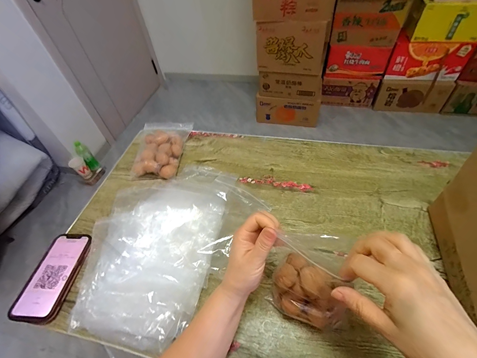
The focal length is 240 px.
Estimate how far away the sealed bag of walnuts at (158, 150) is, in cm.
65.1
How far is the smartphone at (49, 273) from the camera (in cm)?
45.7
